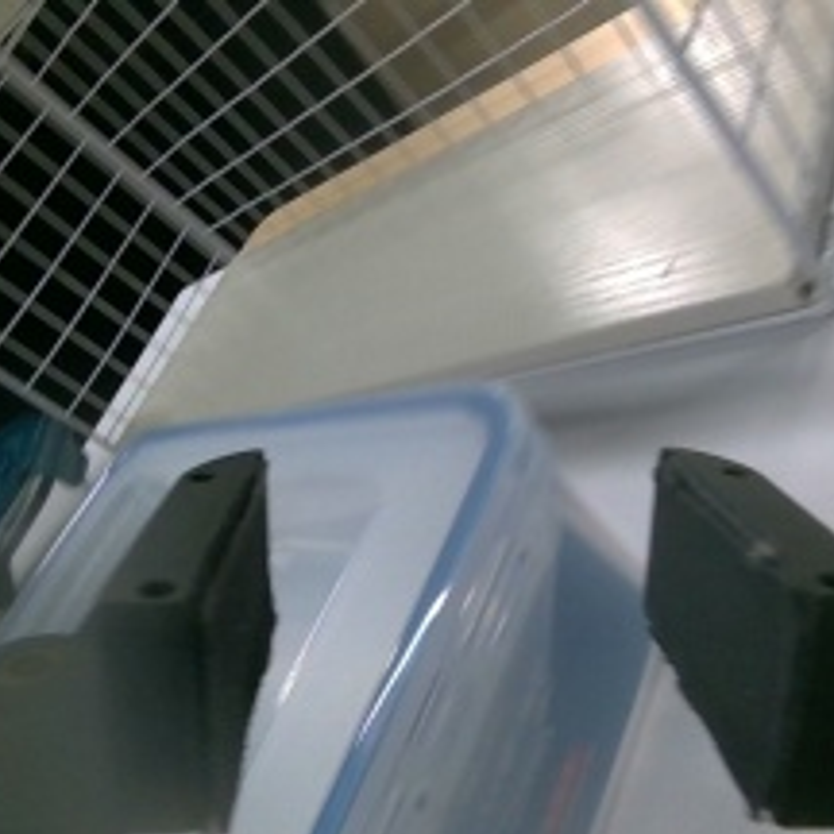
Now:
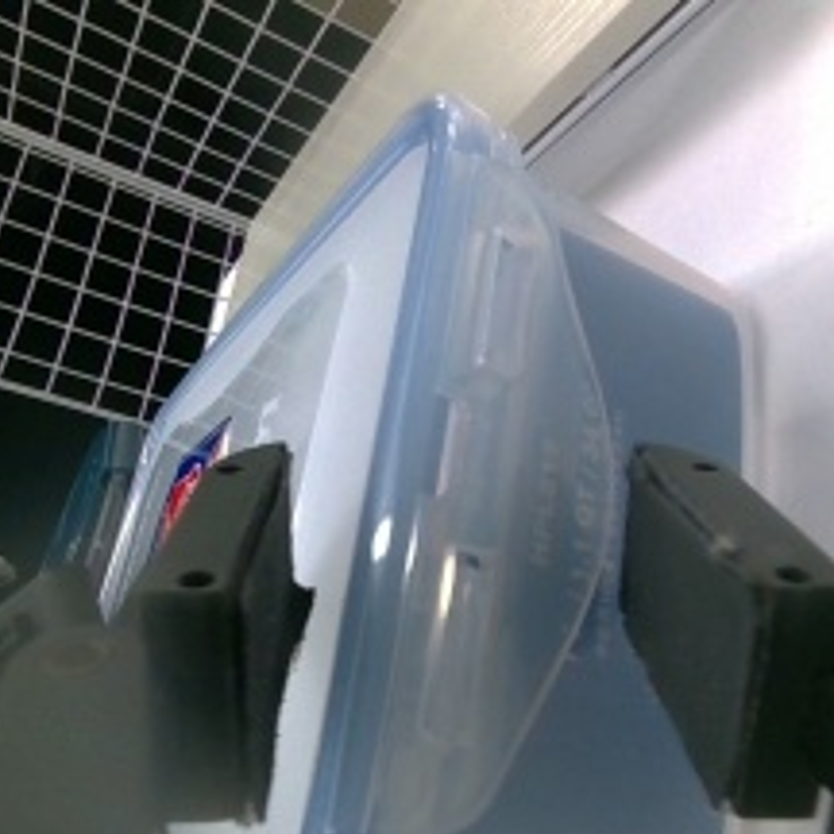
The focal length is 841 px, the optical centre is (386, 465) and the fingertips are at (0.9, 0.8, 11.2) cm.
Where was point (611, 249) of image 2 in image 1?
[592, 543]
